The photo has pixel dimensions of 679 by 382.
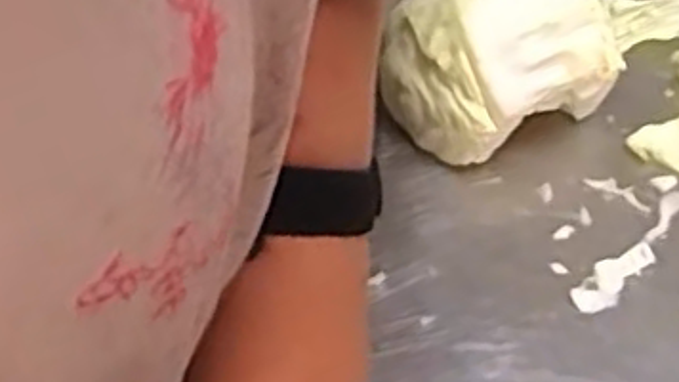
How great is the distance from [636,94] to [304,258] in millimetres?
230

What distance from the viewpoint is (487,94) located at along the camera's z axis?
444mm

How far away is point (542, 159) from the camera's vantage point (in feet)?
1.550

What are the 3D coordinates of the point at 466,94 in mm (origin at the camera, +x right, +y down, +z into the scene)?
(51, -39, 447)

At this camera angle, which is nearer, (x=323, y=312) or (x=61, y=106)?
(x=61, y=106)

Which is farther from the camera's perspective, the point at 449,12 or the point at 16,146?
the point at 449,12

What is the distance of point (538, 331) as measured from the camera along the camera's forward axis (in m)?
0.417

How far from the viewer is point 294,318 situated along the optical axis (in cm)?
33.1

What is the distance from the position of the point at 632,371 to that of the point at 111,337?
0.817 ft

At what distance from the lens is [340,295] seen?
1.121 ft

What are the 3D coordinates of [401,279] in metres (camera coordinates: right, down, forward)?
(0.024, 0.035, 0.436)

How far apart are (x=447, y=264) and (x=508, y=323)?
0.037 meters

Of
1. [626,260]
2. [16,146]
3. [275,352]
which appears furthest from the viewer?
[626,260]

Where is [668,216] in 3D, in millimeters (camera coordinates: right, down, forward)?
(134, 10, 454)

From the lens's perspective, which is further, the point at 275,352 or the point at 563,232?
the point at 563,232

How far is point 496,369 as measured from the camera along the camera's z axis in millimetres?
406

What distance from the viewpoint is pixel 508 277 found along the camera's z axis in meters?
0.433

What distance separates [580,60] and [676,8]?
98 millimetres

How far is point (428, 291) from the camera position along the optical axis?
0.432m

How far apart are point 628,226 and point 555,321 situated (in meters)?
0.057

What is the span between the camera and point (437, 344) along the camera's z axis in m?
0.415

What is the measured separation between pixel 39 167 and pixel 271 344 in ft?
0.544

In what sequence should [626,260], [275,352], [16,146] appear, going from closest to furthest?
[16,146] < [275,352] < [626,260]
